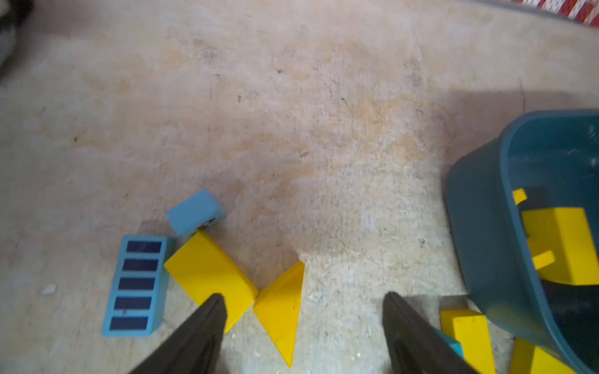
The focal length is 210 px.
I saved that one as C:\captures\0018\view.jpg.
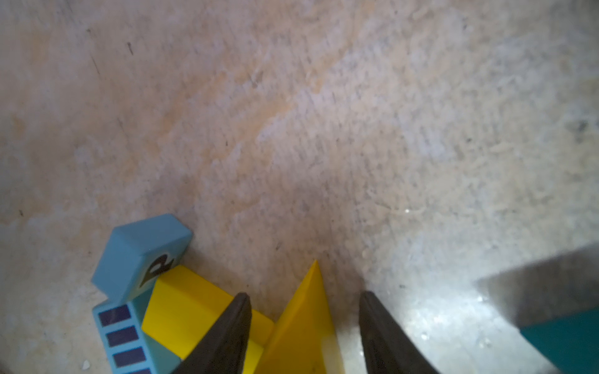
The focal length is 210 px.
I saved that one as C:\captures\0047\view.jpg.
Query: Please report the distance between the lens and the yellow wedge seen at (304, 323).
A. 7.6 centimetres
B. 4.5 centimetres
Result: A
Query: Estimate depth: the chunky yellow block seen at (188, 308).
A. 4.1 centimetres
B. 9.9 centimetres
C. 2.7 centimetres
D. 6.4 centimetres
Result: B
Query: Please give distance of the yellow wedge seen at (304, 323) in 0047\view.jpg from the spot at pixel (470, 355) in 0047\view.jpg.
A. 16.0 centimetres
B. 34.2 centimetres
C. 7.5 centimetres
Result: C
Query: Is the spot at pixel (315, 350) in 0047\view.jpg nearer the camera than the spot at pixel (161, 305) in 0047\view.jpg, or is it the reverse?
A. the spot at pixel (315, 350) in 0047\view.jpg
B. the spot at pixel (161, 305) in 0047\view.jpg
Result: A
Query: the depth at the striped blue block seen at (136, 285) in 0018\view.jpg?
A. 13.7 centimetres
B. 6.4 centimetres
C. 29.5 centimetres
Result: A
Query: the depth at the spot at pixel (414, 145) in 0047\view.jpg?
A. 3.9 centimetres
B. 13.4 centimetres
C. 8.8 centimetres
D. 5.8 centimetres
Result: C
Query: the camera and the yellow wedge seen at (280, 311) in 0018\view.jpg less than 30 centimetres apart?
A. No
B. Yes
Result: B
